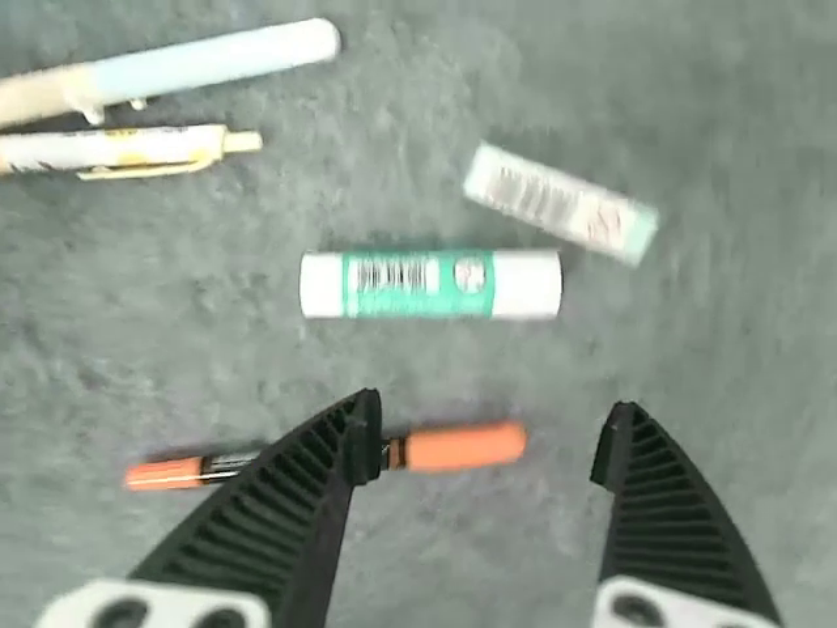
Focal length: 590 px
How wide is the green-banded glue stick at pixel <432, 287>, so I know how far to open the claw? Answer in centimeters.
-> 2.1 centimeters
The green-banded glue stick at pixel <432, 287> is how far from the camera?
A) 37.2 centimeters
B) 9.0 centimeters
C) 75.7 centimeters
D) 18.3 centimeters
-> D
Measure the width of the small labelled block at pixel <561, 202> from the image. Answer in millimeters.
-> 18 millimeters
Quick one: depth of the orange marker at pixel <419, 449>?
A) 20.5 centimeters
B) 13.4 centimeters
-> A
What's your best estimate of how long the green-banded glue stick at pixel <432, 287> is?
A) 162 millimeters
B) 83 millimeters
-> B
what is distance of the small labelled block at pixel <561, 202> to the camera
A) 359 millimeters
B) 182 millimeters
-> B
